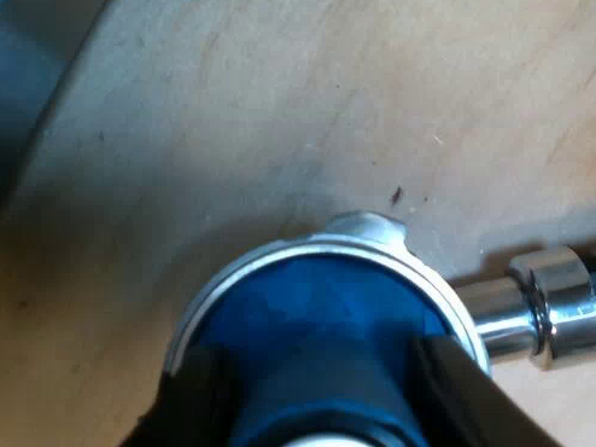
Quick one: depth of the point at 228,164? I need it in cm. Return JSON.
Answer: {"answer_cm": 15.0}
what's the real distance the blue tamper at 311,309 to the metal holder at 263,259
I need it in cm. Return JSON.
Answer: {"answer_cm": 1.3}
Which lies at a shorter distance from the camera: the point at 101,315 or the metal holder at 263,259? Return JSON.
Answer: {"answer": "metal holder at 263,259"}
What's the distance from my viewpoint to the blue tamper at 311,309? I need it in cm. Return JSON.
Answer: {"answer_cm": 12.0}
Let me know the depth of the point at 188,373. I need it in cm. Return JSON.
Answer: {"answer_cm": 10.6}
